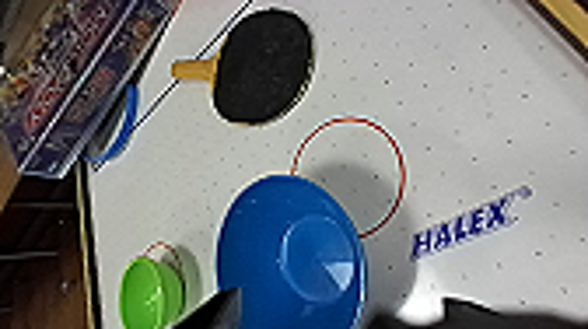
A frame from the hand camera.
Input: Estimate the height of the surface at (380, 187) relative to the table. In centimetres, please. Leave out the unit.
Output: 0.0
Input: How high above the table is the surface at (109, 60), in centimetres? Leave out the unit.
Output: 6.4
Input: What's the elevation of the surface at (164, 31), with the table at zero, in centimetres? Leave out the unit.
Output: 0.0
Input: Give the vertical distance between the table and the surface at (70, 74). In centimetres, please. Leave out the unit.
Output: 9.8
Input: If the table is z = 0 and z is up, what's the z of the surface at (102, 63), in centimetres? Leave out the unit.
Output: 7.2
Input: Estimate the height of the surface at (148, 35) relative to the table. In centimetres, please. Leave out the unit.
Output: 2.5
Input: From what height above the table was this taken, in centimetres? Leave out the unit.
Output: 27.7
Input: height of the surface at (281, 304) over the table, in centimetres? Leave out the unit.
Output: 1.9
